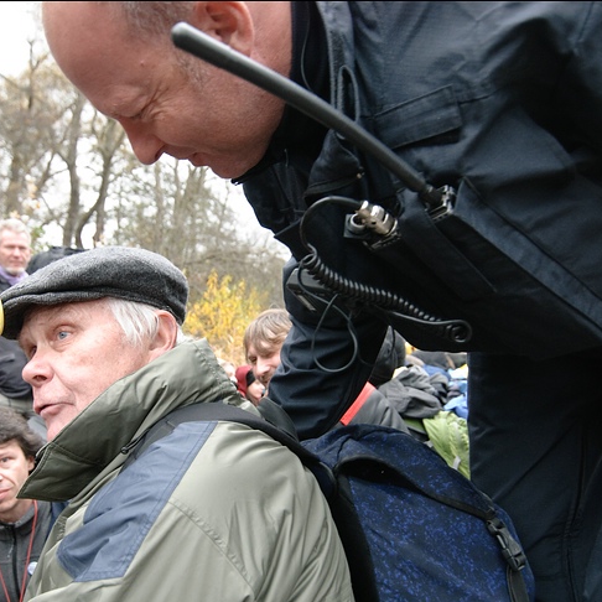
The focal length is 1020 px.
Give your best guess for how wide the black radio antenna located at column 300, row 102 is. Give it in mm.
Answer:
16 mm
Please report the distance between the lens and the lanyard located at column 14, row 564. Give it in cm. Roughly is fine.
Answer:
208 cm
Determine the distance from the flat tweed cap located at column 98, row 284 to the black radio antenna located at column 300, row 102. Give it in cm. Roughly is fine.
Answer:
51 cm
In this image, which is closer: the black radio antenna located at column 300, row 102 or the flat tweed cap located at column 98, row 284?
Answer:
The black radio antenna
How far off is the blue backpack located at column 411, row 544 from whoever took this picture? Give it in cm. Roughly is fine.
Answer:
114 cm
